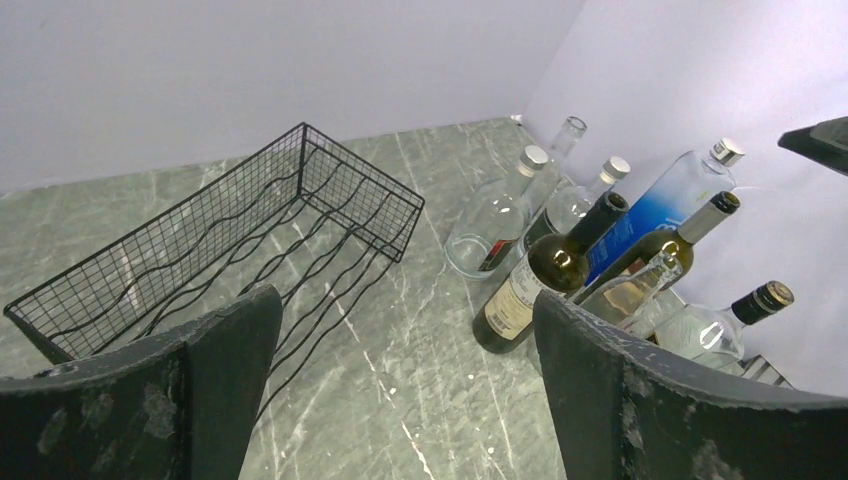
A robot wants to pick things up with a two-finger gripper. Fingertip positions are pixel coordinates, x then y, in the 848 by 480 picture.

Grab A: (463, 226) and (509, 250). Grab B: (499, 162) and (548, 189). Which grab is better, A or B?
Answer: B

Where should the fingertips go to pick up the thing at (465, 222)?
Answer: [[497, 167], [552, 185]]

